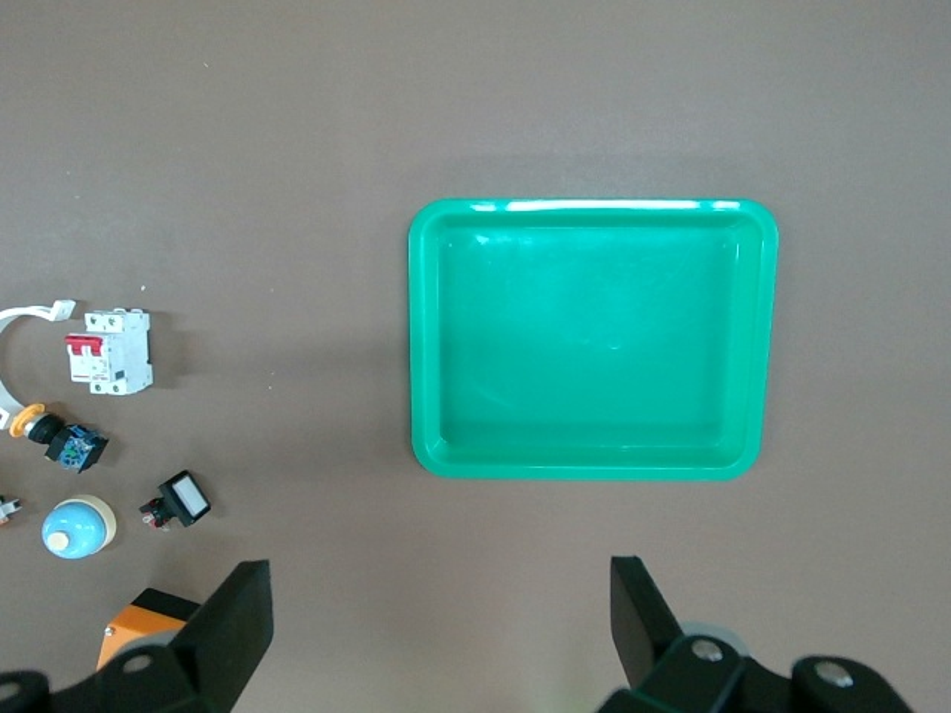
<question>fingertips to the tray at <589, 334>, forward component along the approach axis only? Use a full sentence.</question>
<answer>For the fingertips to be even with the tray at <589, 334>, the arm must advance 39.9 cm.</answer>
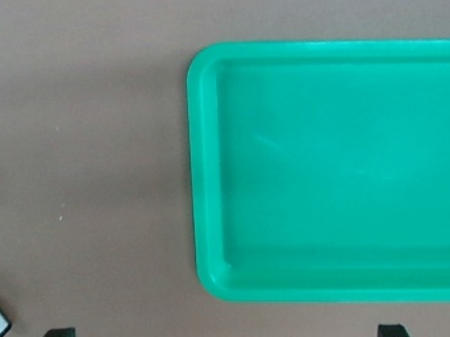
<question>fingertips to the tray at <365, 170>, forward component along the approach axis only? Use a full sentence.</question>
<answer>For the fingertips to be even with the tray at <365, 170>, the arm must advance 35.2 cm.</answer>
